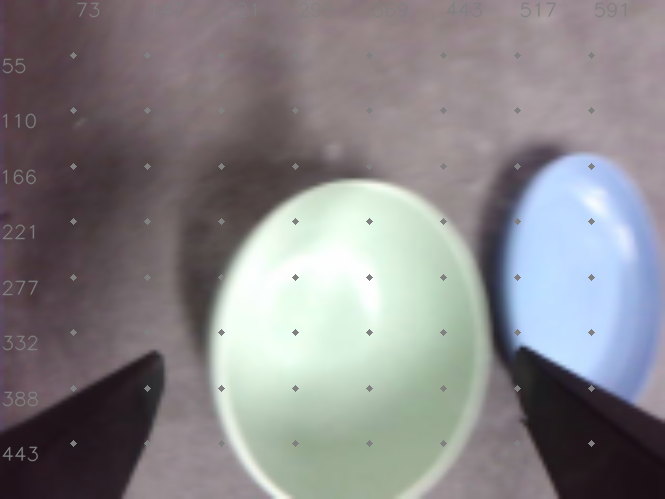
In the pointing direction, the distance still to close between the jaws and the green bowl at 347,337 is 11.3 centimetres.
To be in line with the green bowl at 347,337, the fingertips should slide 0.3 centimetres right.
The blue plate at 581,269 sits 37.1 centimetres from the camera.
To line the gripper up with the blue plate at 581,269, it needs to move 18.8 centimetres right.
